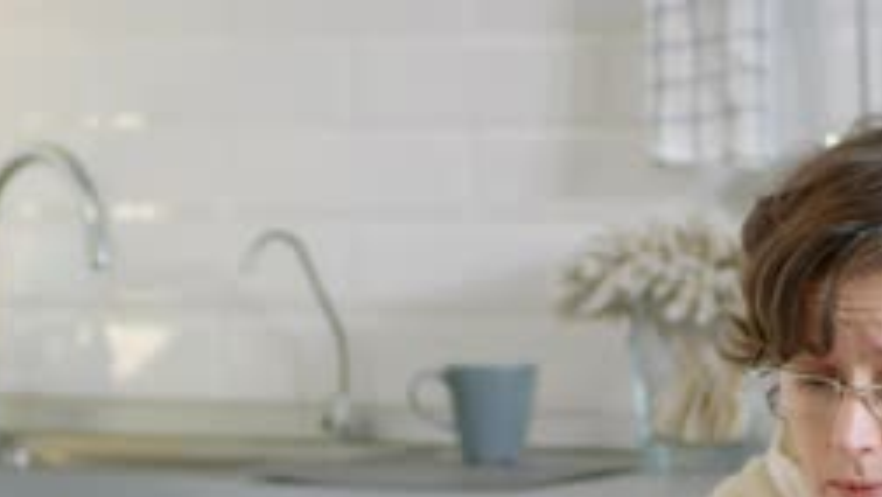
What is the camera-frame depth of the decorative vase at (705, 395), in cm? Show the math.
Opposite edges: (692, 329), (692, 470)
Real size across the view ≈ 17.0 cm
Apparent size = 470 - 329 = 141 px
Focal length ≈ 3360 px
Distance = focal length · real size / apparent size = 3360 · 17.0 / 141 = 405.1 cm
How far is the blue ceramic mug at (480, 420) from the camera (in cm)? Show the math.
Opposite edges: (407, 404), (535, 404)
Real size across the view ≈ 15.7 cm
Apparent size = 535 - 407 = 128 px
Distance = focal length · real size / apparent size = 3360 · 15.7 / 128 = 412.1 cm
